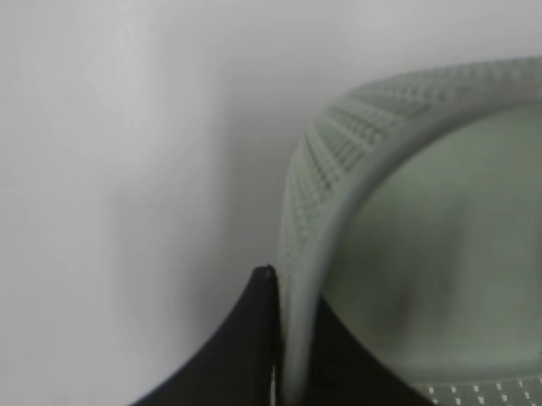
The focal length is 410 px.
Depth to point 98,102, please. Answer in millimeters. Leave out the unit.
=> 181
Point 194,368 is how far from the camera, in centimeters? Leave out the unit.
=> 7.1
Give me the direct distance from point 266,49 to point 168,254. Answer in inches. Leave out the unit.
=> 4.2
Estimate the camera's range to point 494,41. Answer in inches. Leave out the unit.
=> 7.4
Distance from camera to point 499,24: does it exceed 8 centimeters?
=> yes
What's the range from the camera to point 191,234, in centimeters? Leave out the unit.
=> 20.2
